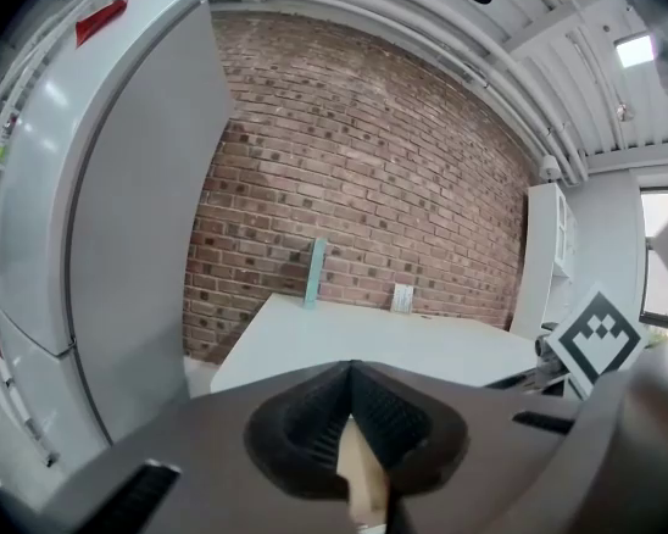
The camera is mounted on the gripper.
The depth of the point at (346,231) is 0.791 m.
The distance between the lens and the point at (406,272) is 0.869 m.
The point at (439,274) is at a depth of 0.916 m.
